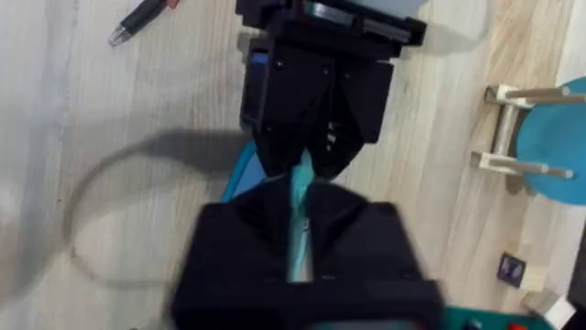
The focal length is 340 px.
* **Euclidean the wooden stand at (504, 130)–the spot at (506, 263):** 144 mm.
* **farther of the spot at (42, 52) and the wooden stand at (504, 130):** The wooden stand at (504, 130).
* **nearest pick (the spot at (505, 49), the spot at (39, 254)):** The spot at (39, 254).
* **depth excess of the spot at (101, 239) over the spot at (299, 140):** 69 mm.
